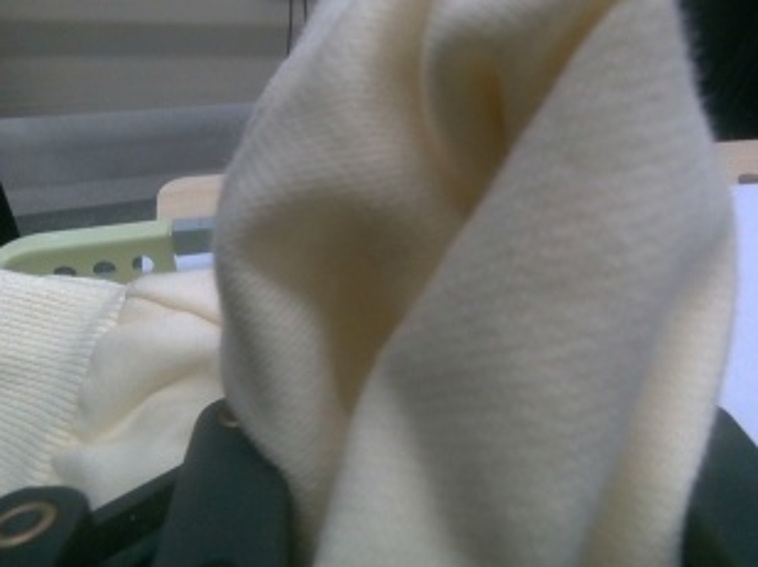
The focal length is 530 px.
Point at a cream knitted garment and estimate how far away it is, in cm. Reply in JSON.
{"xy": [474, 241], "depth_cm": 5.3}
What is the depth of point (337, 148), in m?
0.061
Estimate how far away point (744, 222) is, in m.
0.422
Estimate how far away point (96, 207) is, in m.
1.406
